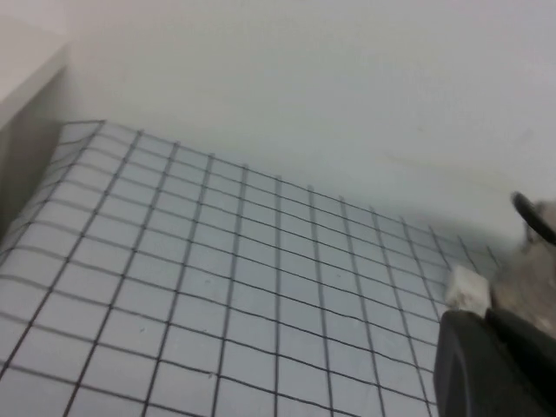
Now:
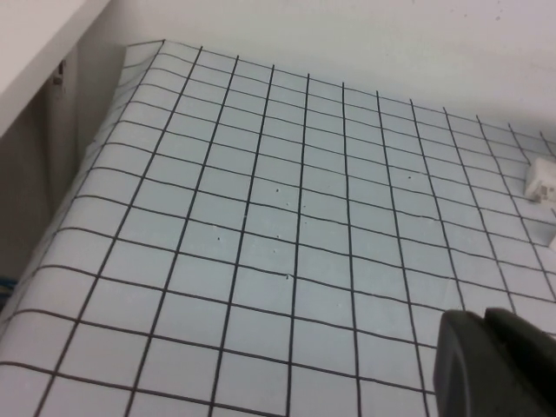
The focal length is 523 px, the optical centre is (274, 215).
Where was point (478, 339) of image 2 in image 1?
on the gripper
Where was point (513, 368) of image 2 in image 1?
on the gripper
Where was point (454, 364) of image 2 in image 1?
on the gripper
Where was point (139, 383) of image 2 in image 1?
out of view
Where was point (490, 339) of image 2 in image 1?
on the gripper
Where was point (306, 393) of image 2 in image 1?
out of view
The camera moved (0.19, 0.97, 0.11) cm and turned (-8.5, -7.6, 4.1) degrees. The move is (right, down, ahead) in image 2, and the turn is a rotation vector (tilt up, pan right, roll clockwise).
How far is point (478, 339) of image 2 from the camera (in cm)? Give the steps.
Same point in image 1: it moves with the camera, so can't triangulate
Estimated depth ~ 9.5 cm
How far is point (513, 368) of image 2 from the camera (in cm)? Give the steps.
Same point in image 1: it moves with the camera, so can't triangulate
Estimated depth ~ 8.6 cm
